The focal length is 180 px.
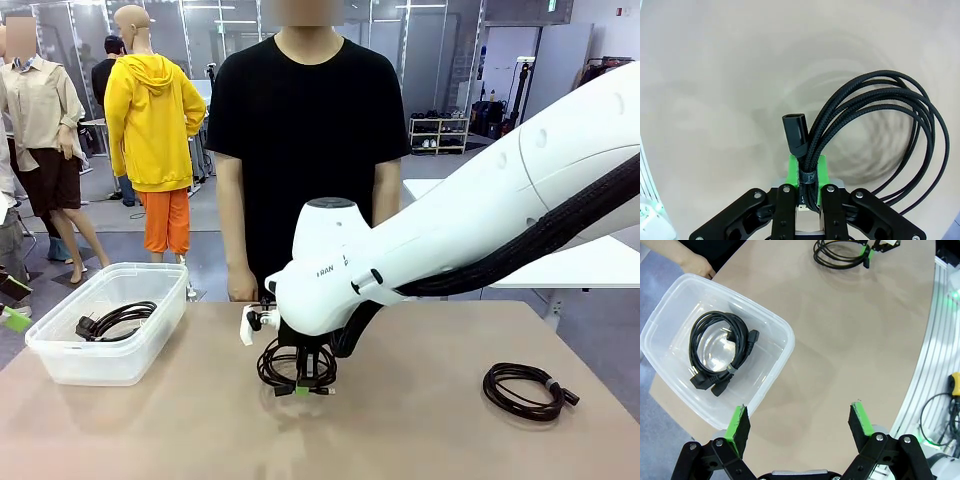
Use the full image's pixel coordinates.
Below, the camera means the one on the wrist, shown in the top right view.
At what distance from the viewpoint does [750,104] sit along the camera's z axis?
6.98 inches

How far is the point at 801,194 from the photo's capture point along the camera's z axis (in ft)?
0.464

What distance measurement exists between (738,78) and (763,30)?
0.054 metres

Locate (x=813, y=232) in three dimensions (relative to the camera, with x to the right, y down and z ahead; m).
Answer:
(0.006, 0.051, 0.074)

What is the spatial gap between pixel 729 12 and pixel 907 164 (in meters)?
0.274

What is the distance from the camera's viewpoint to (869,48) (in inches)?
6.43

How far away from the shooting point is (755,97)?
0.575 feet

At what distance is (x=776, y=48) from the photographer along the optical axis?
0.533 ft

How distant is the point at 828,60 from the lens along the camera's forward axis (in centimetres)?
16.7

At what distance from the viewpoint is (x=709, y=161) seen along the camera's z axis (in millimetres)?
195

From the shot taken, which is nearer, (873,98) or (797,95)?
(873,98)

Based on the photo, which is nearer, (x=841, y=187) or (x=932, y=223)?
(x=841, y=187)

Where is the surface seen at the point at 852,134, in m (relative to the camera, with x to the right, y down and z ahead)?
(0.056, 0.012, 0.188)

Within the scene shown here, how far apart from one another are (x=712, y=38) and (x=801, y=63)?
3.83 inches

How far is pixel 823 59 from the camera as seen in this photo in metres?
0.166

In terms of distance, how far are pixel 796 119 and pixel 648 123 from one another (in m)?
0.208

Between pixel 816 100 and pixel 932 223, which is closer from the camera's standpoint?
pixel 816 100
